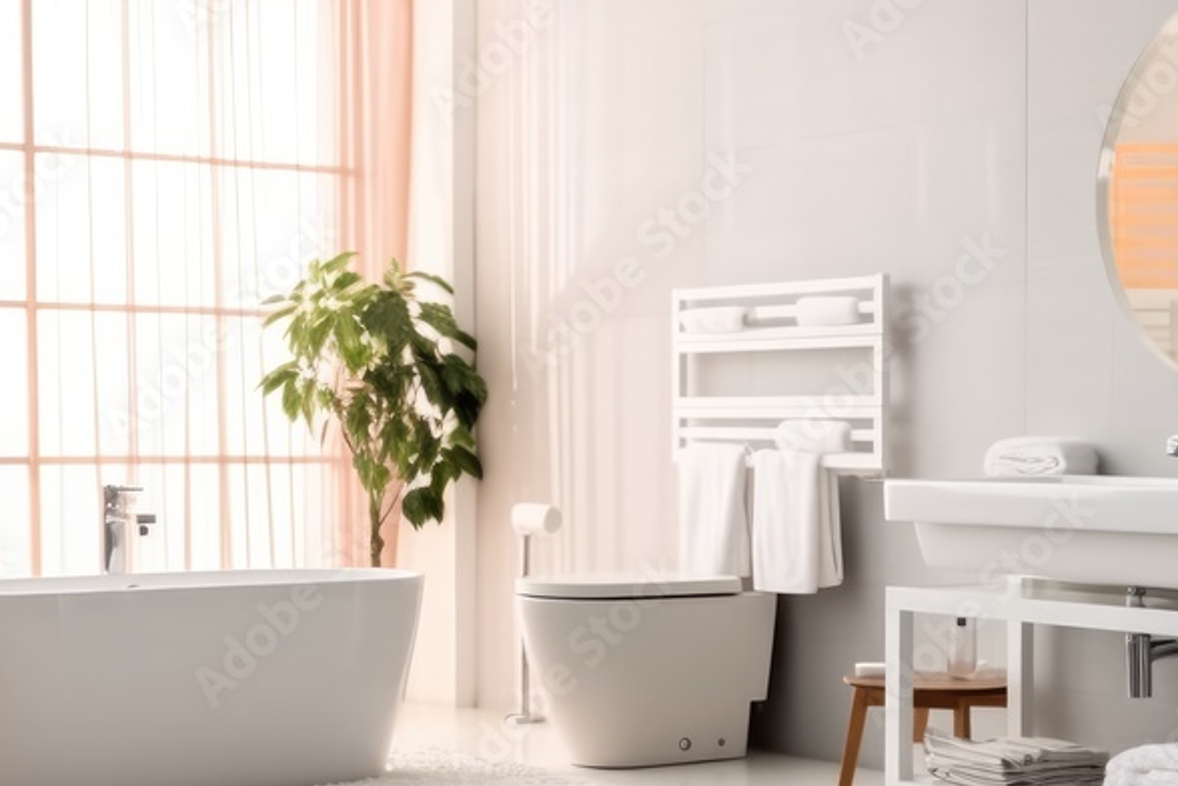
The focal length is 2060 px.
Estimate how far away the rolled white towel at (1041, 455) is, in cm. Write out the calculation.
Edges: (983, 457), (1100, 457)
Real span ≈ 28.5 cm
Apparent span = 1100 - 983 = 117 px
Distance from the camera = focal length × real span / apparent span = 2060 × 28.5 / 117 = 501.8 cm
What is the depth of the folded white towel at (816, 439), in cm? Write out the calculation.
Edges: (772, 436), (850, 436)
Real span ≈ 22.1 cm
Apparent span = 850 - 772 = 78 px
Distance from the camera = focal length × real span / apparent span = 2060 × 22.1 / 78 = 583.7 cm
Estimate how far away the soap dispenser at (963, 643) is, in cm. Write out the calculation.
Edges: (962, 616), (961, 678)
Real span ≈ 15.6 cm
Apparent span = √((962 - 961)² + (678 - 616)²) = 62 px
Distance from the camera = focal length × real span / apparent span = 2060 × 15.6 / 62 = 518.3 cm
